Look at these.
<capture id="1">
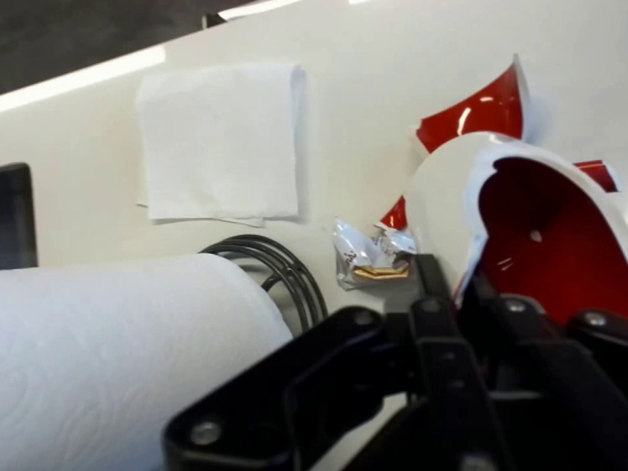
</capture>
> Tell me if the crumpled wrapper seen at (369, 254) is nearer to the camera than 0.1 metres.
No
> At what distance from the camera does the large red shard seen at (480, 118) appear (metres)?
The large red shard seen at (480, 118) sits about 0.317 metres away.
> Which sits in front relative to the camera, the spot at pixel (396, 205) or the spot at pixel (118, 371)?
Going with the spot at pixel (118, 371).
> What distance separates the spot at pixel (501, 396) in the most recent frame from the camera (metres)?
0.093 metres.
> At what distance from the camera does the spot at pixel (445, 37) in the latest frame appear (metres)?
I'd estimate 0.354 metres.
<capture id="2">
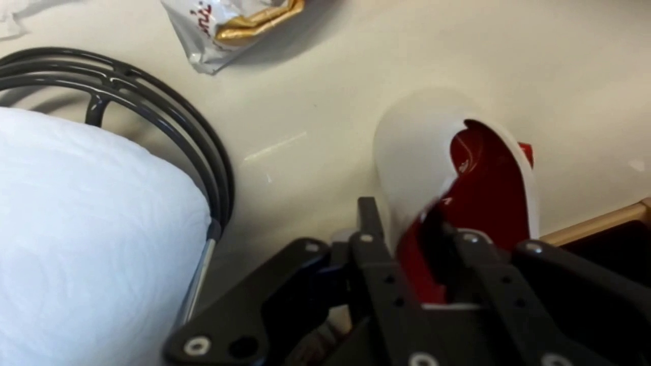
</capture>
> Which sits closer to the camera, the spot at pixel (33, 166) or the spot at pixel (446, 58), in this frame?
The nearer one is the spot at pixel (33, 166).
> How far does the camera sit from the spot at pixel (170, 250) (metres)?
The depth is 0.163 metres.
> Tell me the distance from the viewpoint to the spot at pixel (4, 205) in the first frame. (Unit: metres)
I'd estimate 0.630 metres.
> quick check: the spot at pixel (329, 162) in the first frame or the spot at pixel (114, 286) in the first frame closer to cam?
The spot at pixel (114, 286) in the first frame is nearer.
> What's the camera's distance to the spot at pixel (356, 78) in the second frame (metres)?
About 0.222 metres.
